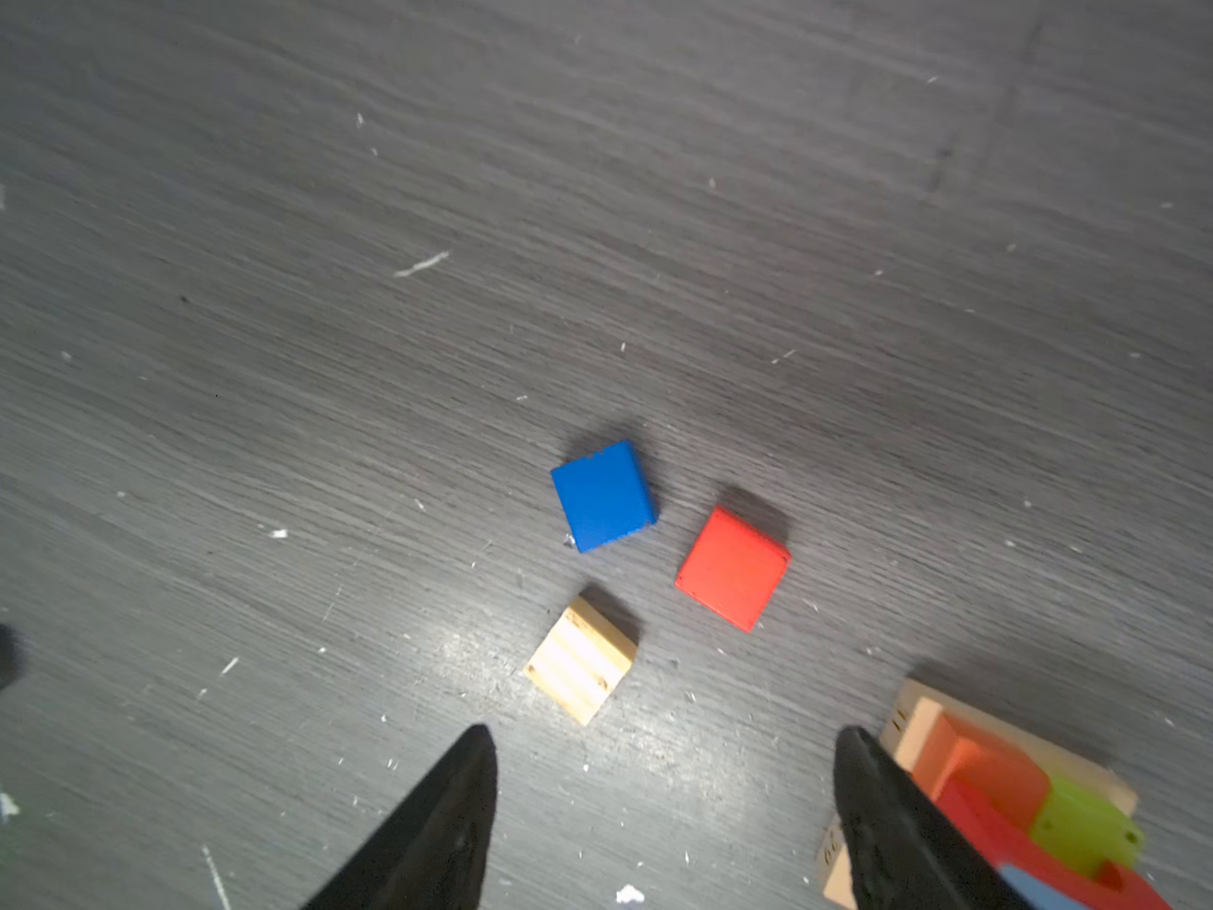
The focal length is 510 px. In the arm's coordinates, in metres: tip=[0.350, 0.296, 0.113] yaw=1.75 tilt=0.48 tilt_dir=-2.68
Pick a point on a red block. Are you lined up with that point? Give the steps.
Red block: at (733, 570)
Where the gripper would land: (701, 610)
Gap right in the picture ~ 0.011 m
Gap up in the picture ~ 0.013 m
Picture right, in the arm's axes = (cos(yaw), sin(yaw)) = (cos(1.75), sin(1.75)) = (-0.178, 0.984)
Picture up, in the arm's axes = (-sin(yaw), cos(yaw)) = (-0.984, -0.178)
Move = gap right * picture right + gap up * picture up = 0.011 * (-0.178, 0.984) + 0.013 * (-0.984, -0.178) = (-0.015, 0.009) m
New position = tip + move = (0.350, 0.296) + (-0.015, 0.009) = (0.335, 0.305) m
Length of the move = sqrt((-0.015)**2 + 0.009**2) = 0.017 m
Lined up (within 0.02 m)? 0.017 < 0.02, so yes
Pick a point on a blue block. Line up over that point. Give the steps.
Blue block: at (604, 494)
Where the gripper would land: (701, 610)
Gap right in the picture ~ -0.033 m
Gap up in the picture ~ 0.037 m
Picture right, in the arm's axes = (cos(yaw), sin(yaw)) = (cos(1.75), sin(1.75)) = (-0.178, 0.984)
Picture up, in the arm's axes = (-sin(yaw), cos(yaw)) = (-0.984, -0.178)
Move = gap right * picture right + gap up * picture up = -0.033 * (-0.178, 0.984) + 0.037 * (-0.984, -0.178) = (-0.031, -0.039) m
New position = tip + move = (0.350, 0.296) + (-0.031, -0.039) = (0.319, 0.257) m
Length of the move = sqrt((-0.031)**2 + (-0.039)**2) = 0.050 m
Lined up already (within 0.02 m)? 0.050 >= 0.02, so no
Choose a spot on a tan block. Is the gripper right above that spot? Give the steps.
Tan block: at (581, 661)
Where the gripper would land: (701, 610)
Gap right in the picture ~ -0.043 m
Gap up in the picture ~ -0.019 m
Picture right, in the arm's axes = (cos(yaw), sin(yaw)) = (cos(1.75), sin(1.75)) = (-0.178, 0.984)
Picture up, in the arm's axes = (-sin(yaw), cos(yaw)) = (-0.984, -0.178)
Move = gap right * picture right + gap up * picture up = -0.043 * (-0.178, 0.984) + (-0.019) * (-0.984, -0.178) = (0.026, -0.039) m
New position = tip + move = (0.350, 0.296) + (0.026, -0.039) = (0.376, 0.257) m
Length of the move = sqrt(0.026**2 + (-0.039)**2) = 0.047 m
Lined up (within 0.02 m)? 0.047 >= 0.02, so no
